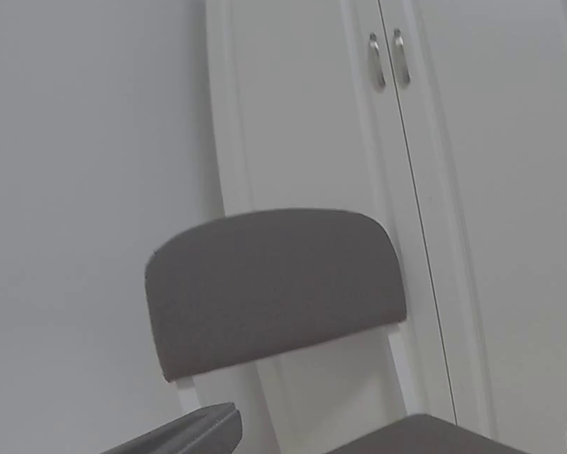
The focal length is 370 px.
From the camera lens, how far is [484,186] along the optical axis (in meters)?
0.550

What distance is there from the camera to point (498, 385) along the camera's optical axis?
546 millimetres

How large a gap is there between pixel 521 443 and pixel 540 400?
0.100 metres

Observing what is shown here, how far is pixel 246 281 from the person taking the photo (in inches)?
20.41

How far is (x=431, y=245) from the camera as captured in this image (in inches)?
23.46

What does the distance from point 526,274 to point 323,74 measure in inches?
20.87

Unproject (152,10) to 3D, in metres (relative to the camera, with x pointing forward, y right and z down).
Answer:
(0.979, -0.403, -0.600)

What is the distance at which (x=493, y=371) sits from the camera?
55.0 cm

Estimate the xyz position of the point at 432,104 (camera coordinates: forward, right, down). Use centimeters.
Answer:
(58.6, 25.1, -21.9)

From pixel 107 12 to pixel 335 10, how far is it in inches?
22.69

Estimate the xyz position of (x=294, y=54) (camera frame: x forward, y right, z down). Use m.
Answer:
(0.710, 0.007, -0.344)

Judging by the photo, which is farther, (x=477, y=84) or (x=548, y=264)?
(x=477, y=84)

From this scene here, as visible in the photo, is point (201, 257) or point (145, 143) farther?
point (145, 143)

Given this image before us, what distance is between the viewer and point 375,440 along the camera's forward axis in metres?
0.488

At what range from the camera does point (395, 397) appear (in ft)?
2.078

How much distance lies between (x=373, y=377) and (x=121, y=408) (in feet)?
1.685

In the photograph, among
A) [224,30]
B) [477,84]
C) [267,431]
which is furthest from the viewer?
[267,431]

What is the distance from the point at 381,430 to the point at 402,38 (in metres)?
0.680

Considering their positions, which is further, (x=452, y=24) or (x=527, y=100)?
(x=452, y=24)

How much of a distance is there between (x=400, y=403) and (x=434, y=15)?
0.708 metres

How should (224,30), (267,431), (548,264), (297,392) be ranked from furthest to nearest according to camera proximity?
(267,431)
(224,30)
(297,392)
(548,264)

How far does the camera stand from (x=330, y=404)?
2.281 feet

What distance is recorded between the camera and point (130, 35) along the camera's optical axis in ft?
2.967
